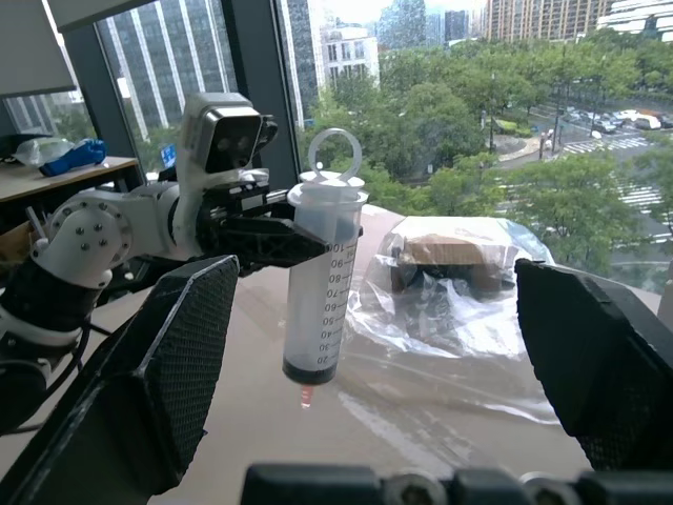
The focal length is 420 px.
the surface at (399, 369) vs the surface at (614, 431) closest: The surface at (614, 431).
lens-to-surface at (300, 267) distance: 26.9 cm.
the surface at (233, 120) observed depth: 26.3 cm.
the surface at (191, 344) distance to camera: 7.5 cm.
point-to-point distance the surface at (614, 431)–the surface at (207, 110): 25.4 cm.
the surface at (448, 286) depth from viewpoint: 47.9 cm.
